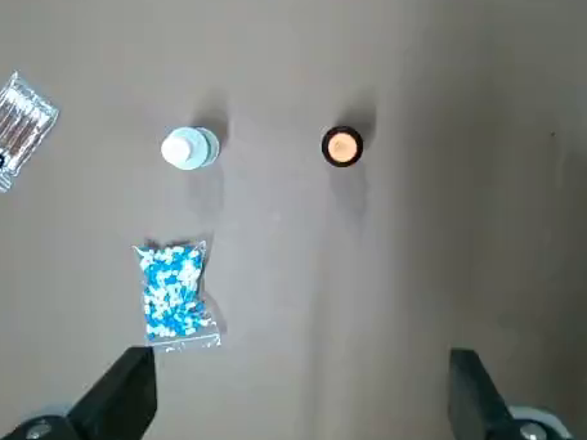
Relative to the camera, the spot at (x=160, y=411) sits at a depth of 67.3 centimetres.
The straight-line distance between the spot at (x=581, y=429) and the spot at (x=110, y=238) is 64.7 centimetres.
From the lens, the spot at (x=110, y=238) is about 64.1 centimetres away.
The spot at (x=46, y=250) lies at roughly 65.1 centimetres from the camera.
